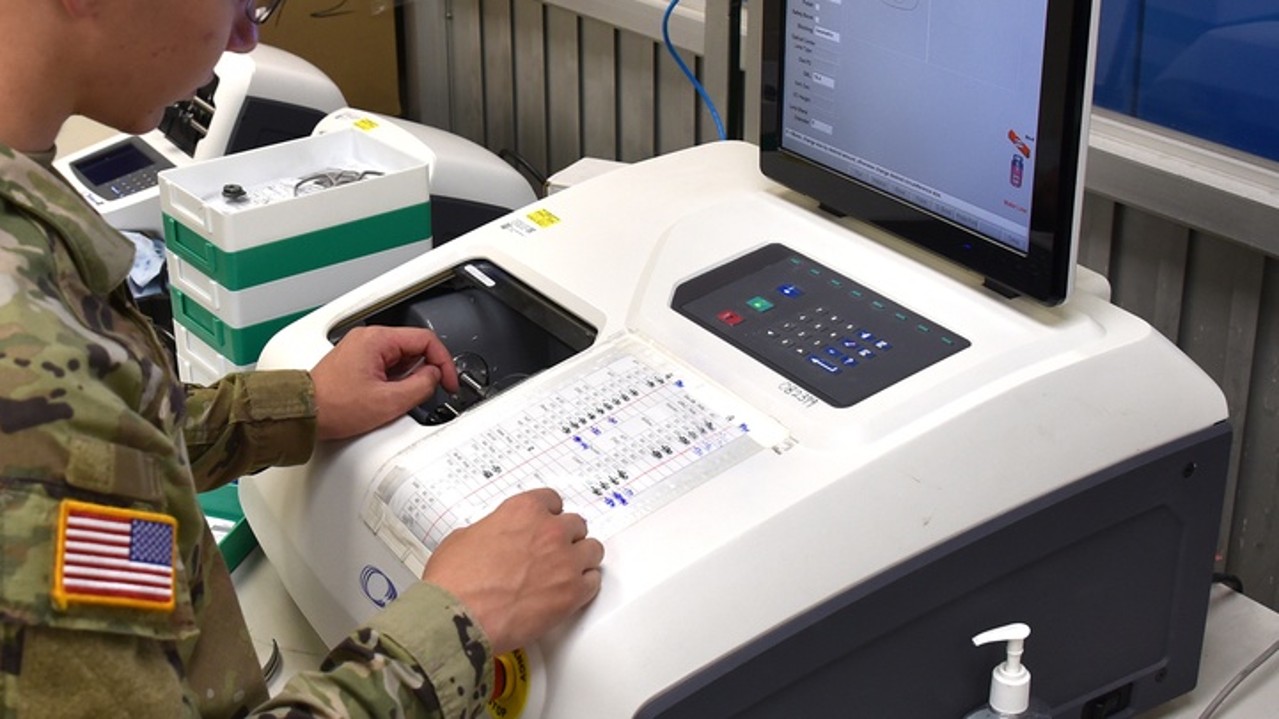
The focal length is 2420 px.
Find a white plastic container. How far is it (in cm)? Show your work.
Position in the image: (293, 217)
Endpoints: (165, 228), (428, 189)
Size in the image = √((428 - 165)² + (228 - 189)²) = 266 px
Actual size ≈ 23.8 cm
Depth = focal length · actual size / size in the image = 2420 · 23.8 / 266 = 216.5 cm
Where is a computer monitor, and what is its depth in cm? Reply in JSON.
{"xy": [932, 54], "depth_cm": 166.4}
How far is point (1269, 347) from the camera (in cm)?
187.9
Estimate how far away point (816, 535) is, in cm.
148.9
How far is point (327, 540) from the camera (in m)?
1.680
